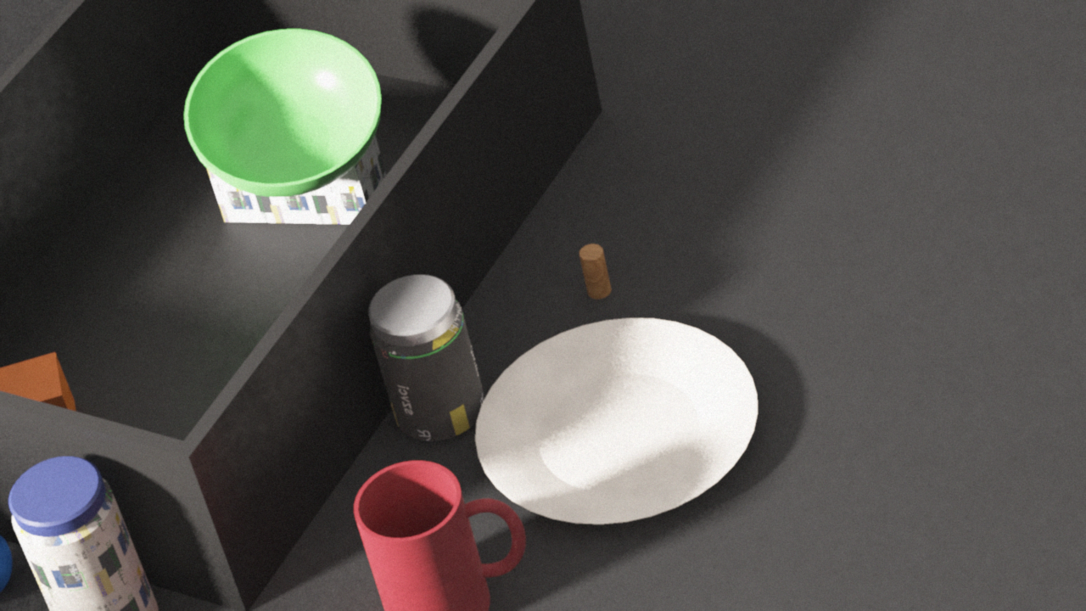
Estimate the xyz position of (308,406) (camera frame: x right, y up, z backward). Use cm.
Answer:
(-17.6, -7.5, -213.2)

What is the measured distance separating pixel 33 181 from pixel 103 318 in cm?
13.9

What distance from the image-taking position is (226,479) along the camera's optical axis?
205.2 cm

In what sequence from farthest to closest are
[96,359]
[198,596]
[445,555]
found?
[96,359] → [198,596] → [445,555]

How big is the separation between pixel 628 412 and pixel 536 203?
0.899 ft

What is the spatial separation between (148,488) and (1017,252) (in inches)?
28.04

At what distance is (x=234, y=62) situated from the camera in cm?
237.5

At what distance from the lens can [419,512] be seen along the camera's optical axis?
2.07 meters

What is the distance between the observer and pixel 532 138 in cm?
236.6

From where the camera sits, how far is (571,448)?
2176 millimetres

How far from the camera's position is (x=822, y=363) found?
220.2 cm

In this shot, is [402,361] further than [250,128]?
No

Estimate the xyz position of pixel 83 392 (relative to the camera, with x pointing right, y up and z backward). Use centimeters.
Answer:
(-37.5, -7.1, -231.9)

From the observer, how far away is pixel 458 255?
2.29 meters

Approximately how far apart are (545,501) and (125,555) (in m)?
0.31

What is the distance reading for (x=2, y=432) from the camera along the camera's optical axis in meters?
2.10

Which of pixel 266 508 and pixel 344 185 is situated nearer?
pixel 266 508

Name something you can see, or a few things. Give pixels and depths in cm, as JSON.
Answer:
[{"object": "jar", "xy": [425, 357], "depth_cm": 214.5}, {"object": "plate", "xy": [616, 421], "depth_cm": 218.9}]
